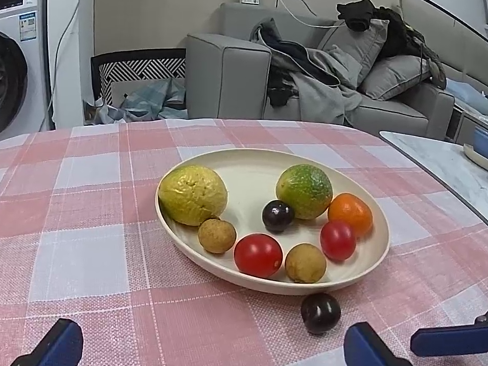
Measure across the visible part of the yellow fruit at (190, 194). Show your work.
Real span ~ 4.8 cm
Opposite edges: (162, 208), (222, 180)
Span in pixels = sqrt((222 - 162)**2 + (208 - 180)**2) = 66 px
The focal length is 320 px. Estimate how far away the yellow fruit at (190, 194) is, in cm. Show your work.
Depth = focal length * real span / span in pixels = 320 * 4.8 / 66 = 23.3 cm
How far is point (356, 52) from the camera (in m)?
1.234
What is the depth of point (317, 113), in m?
1.114
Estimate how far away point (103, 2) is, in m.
1.268
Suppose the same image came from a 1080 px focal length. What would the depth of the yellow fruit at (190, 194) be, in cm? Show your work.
Depth = focal length * real span / span in pixels = 1080 * 4.8 / 66 = 78.5 cm
